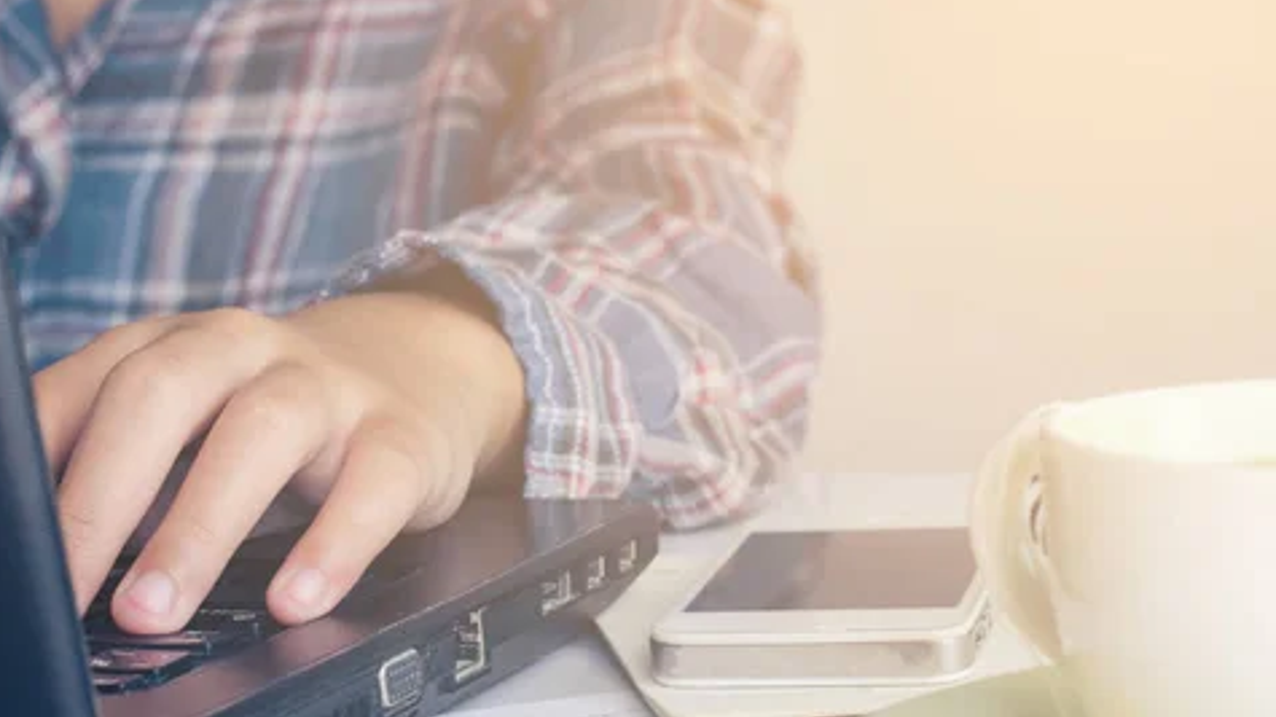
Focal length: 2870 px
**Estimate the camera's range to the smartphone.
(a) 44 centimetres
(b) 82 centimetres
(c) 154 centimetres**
(b) 82 centimetres

